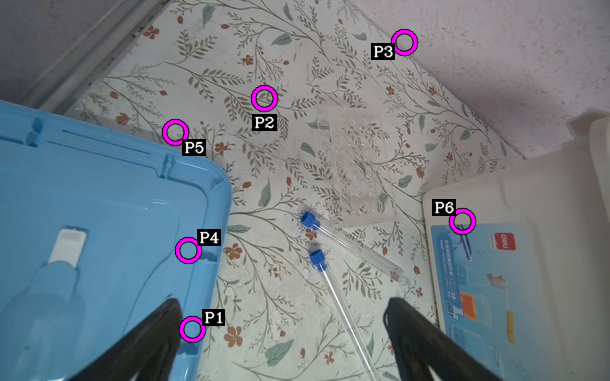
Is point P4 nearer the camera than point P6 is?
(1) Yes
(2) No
1
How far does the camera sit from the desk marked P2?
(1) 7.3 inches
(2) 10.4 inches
2
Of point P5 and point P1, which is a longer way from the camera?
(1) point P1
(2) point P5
2
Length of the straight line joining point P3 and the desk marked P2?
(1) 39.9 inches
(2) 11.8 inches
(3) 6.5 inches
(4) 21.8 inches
2
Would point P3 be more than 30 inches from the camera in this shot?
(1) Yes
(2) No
2
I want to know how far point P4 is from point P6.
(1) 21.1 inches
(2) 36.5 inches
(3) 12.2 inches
3
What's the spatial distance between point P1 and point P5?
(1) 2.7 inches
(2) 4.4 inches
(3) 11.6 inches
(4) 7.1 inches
4
